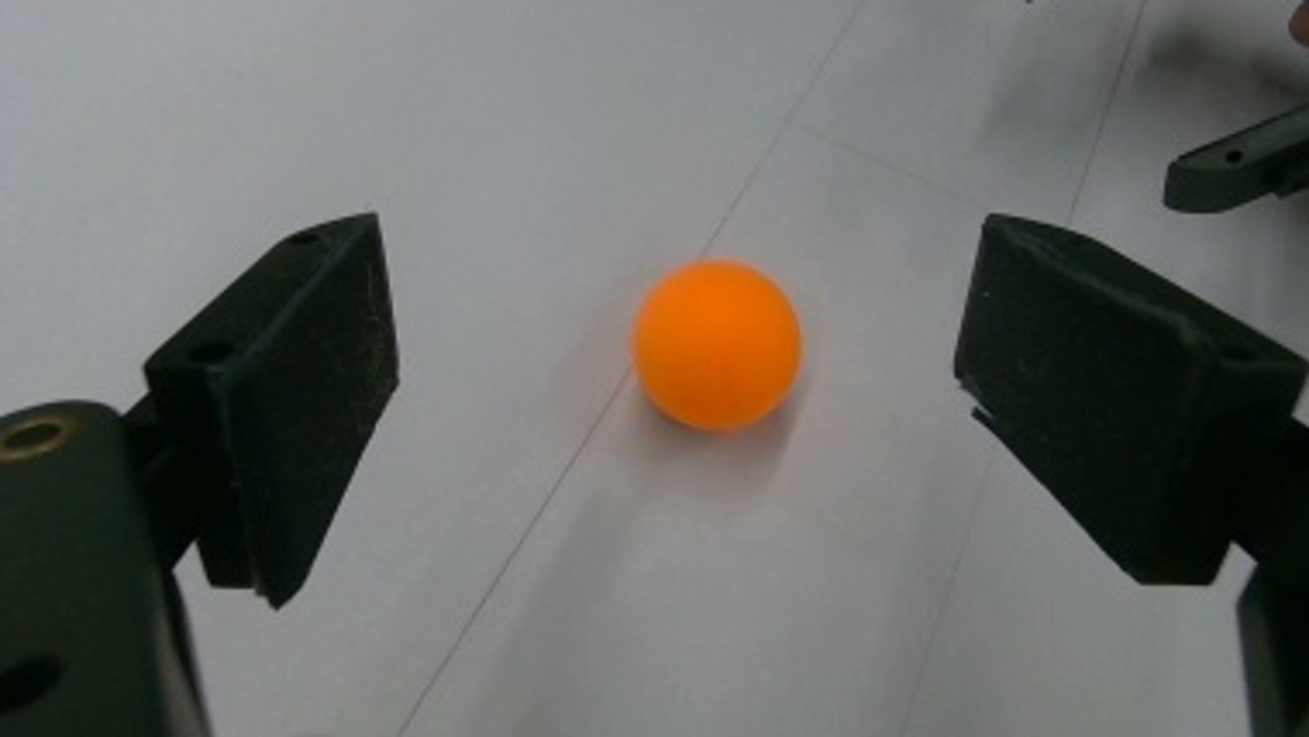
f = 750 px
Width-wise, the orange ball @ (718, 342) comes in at 3.8cm.
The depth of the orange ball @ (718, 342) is 16.1cm.
